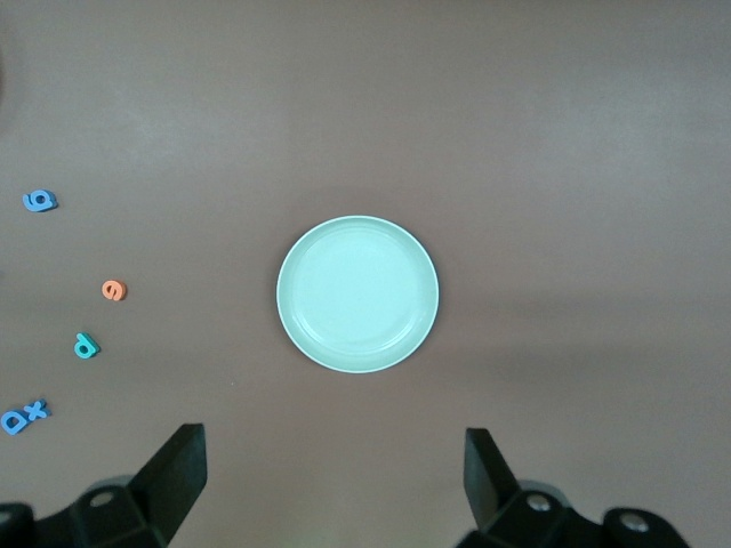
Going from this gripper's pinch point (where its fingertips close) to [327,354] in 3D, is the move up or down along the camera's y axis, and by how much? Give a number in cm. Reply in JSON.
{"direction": "down", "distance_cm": 4.1}

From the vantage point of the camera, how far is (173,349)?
1.900 ft

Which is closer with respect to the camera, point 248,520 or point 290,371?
point 290,371

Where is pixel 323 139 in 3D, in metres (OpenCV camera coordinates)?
(-0.054, -0.164, 0.534)

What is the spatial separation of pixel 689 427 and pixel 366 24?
0.674 m

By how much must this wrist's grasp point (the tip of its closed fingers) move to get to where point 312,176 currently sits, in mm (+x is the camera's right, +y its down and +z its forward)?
(-58, -181, 377)

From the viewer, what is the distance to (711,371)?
0.586 m

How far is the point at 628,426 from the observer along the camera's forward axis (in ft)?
1.966

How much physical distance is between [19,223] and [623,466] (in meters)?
0.858

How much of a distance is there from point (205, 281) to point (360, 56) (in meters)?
0.335

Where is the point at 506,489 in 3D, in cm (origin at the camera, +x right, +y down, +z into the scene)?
(3.6, 5.5, 11.3)

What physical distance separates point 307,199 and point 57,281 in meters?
0.340

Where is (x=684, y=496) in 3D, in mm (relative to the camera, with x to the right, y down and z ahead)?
(443, 309, 613)

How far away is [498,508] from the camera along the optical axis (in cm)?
11.4

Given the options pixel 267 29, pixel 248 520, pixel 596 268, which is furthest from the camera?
pixel 248 520

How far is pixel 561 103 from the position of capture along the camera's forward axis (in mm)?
528

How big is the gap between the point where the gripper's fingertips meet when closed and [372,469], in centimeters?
49.3

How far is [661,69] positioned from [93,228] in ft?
2.365

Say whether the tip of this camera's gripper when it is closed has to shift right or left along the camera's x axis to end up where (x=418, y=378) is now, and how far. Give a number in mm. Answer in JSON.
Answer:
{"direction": "right", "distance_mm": 77}

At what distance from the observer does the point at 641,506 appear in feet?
2.017

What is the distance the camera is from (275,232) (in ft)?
1.814

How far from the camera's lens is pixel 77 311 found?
1.865ft

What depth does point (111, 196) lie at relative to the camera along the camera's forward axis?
543mm

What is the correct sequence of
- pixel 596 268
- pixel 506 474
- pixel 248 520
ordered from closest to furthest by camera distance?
1. pixel 506 474
2. pixel 596 268
3. pixel 248 520

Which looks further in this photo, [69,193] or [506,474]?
[69,193]

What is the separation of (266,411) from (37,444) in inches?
12.65

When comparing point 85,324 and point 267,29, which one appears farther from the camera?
point 85,324
